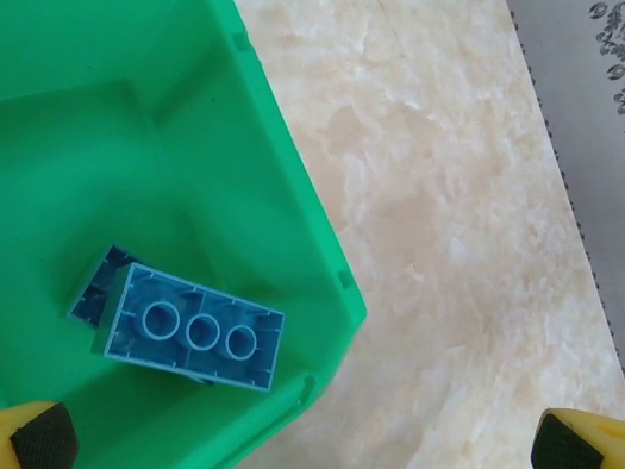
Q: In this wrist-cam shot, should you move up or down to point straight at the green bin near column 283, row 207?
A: up
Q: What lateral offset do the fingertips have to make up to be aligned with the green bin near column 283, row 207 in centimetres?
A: left 0.7
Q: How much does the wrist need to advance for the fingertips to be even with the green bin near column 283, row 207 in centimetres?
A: 9.2
